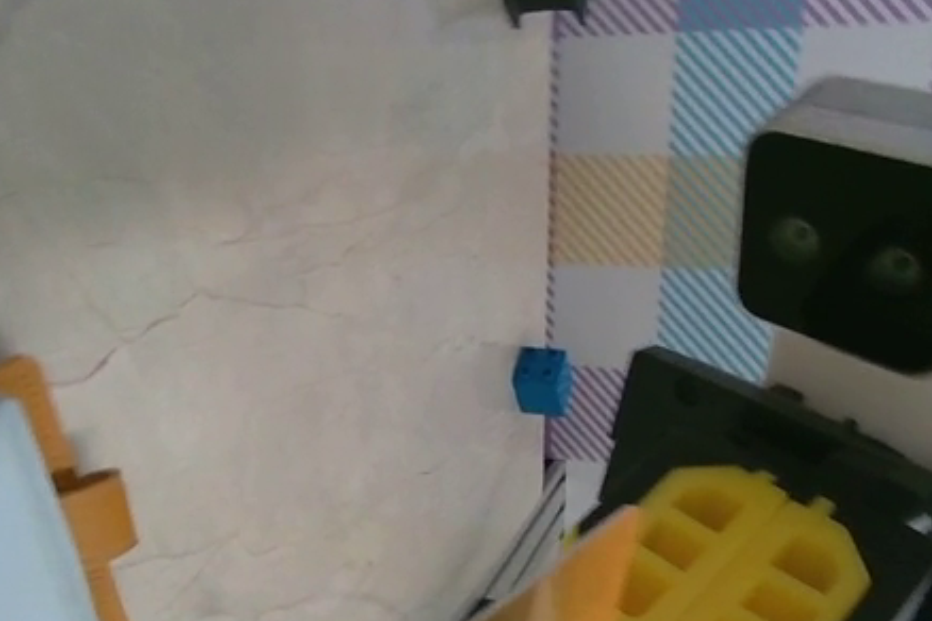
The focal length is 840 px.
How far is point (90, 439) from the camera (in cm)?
22.3
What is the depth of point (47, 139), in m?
0.20
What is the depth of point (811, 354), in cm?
17.9
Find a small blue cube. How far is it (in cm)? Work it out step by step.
Location: (539, 381)
Opposite edges: (542, 347), (542, 415)
Size in the image = 415 − 347 = 68 px
True size ≈ 4.8 cm
Depth = focal length × true size / size in the image = 840 × 4.8 / 68 = 59.3 cm
